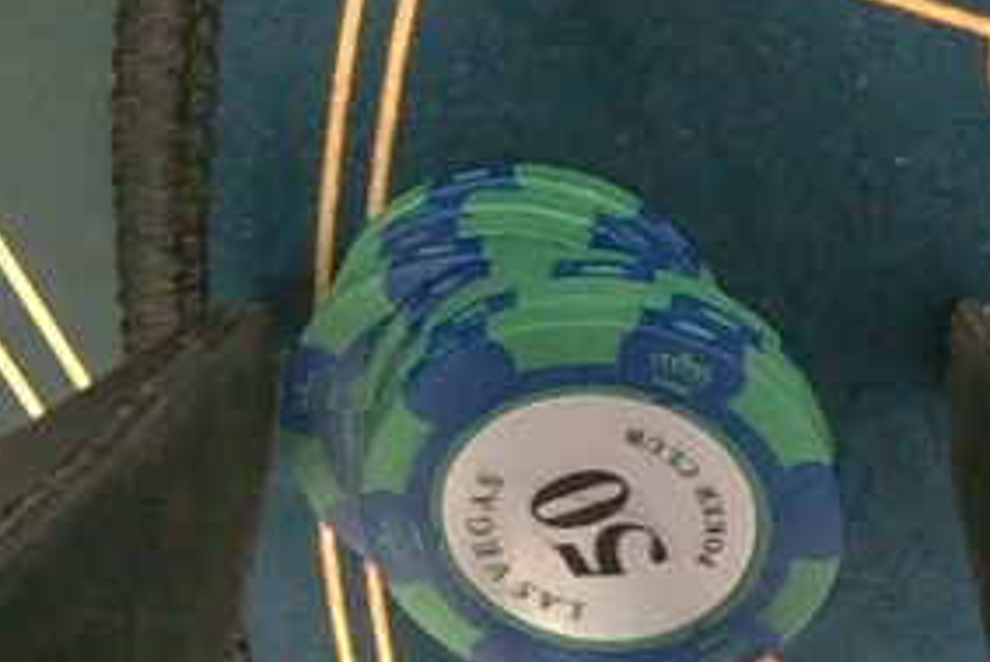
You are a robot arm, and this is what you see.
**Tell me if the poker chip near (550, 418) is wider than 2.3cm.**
yes

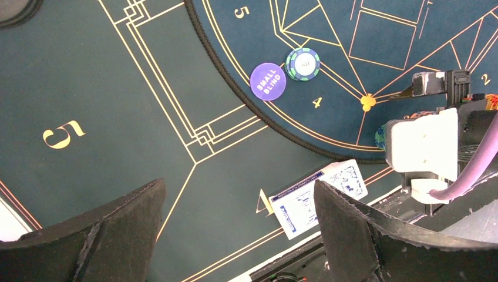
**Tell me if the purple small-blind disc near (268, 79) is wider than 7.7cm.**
no

